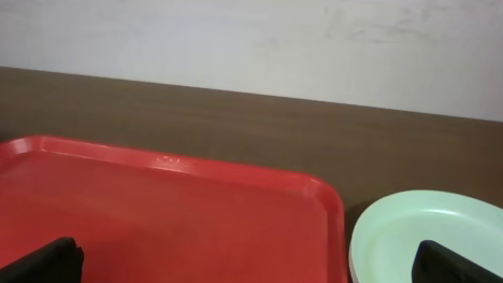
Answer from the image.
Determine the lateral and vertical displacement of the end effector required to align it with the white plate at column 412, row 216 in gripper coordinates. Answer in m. The alignment correction needed for the white plate at column 412, row 216 in gripper coordinates is 0.17 m right and 0.16 m down.
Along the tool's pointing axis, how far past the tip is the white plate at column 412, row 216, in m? In the pointing direction, the distance still to close between the jaws and the white plate at column 412, row 216 is 0.21 m.
